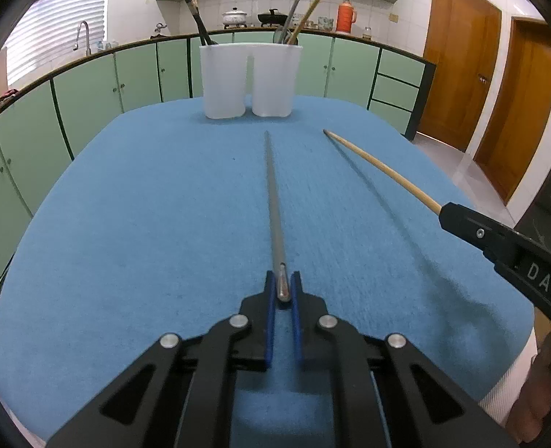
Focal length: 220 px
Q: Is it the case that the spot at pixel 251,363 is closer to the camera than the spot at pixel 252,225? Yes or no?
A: Yes.
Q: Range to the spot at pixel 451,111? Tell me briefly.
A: Around 1610 mm.
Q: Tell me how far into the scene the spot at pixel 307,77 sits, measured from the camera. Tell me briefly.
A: 1505 mm from the camera.
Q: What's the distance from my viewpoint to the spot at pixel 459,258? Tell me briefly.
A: Looks like 146 mm.
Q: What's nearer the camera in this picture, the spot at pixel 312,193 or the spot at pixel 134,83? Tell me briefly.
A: Going with the spot at pixel 312,193.
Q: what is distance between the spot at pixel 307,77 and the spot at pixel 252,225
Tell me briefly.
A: The distance is about 1810 mm.
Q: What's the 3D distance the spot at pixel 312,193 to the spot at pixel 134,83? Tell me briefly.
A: ~1730 mm
